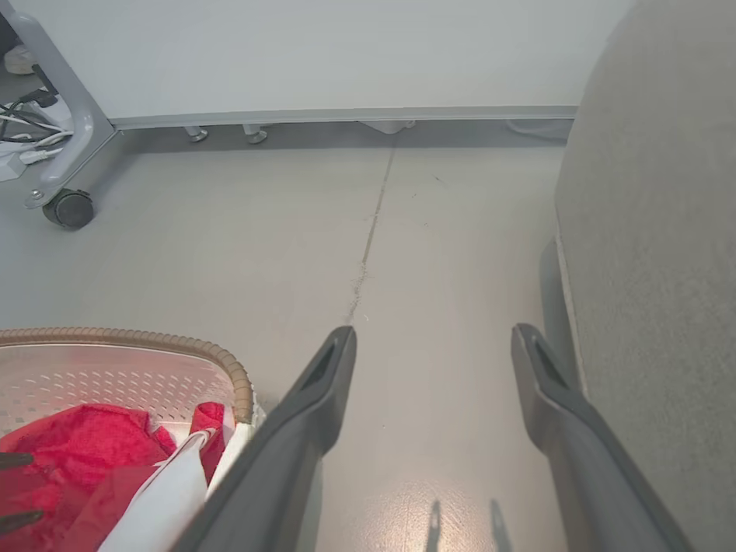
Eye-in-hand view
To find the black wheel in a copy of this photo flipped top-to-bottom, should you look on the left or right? left
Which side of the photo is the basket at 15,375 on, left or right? left
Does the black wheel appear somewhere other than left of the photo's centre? no
